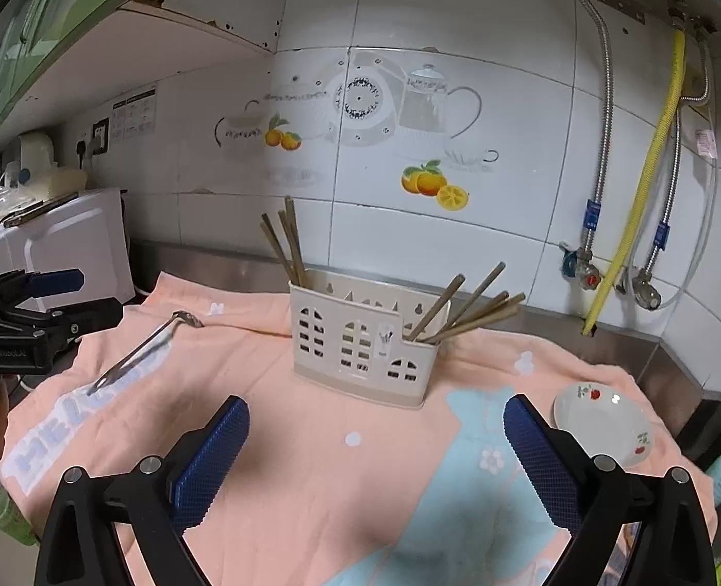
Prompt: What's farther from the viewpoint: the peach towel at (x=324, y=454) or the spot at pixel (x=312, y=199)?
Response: The spot at pixel (x=312, y=199).

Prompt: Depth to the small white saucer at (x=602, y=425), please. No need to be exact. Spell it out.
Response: Thirty-five centimetres.

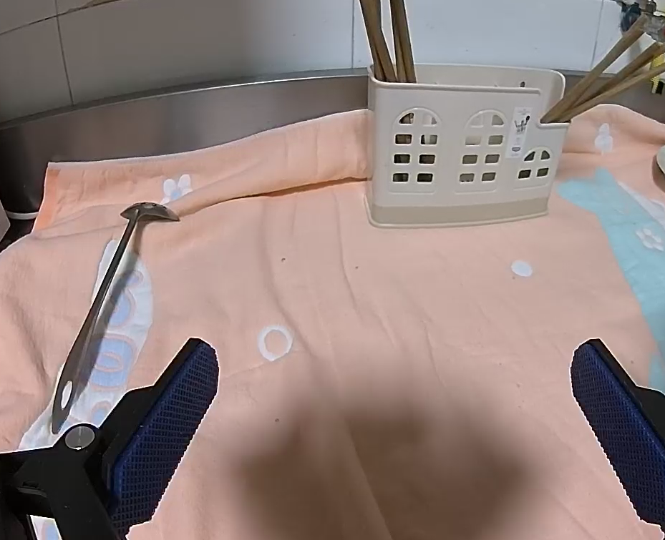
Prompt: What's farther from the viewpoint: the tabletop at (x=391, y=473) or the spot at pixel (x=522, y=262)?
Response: The spot at pixel (x=522, y=262).

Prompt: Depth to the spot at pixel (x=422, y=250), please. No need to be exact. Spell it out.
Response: Thirty-nine centimetres.

